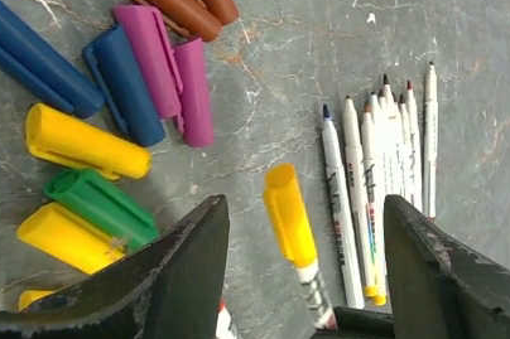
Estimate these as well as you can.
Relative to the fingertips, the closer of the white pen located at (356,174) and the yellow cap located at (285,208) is the yellow cap.
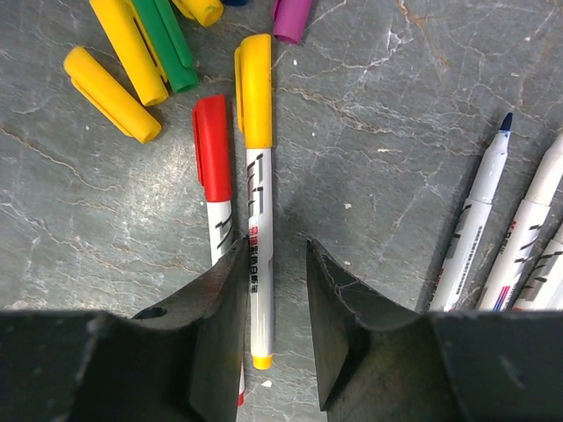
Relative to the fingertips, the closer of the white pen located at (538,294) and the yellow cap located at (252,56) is the yellow cap.
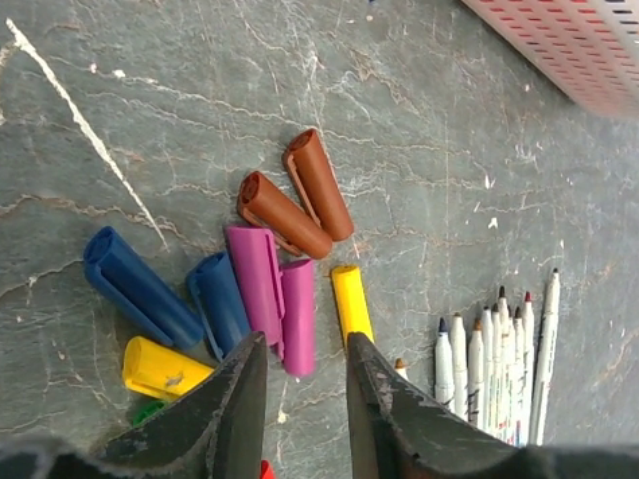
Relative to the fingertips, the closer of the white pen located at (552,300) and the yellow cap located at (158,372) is the yellow cap.
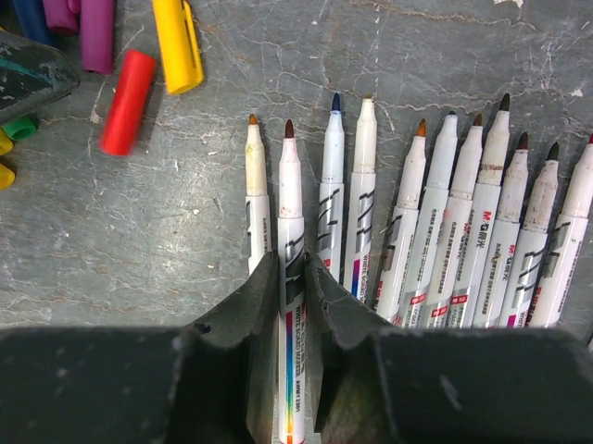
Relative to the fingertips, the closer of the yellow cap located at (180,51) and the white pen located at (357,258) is the white pen.
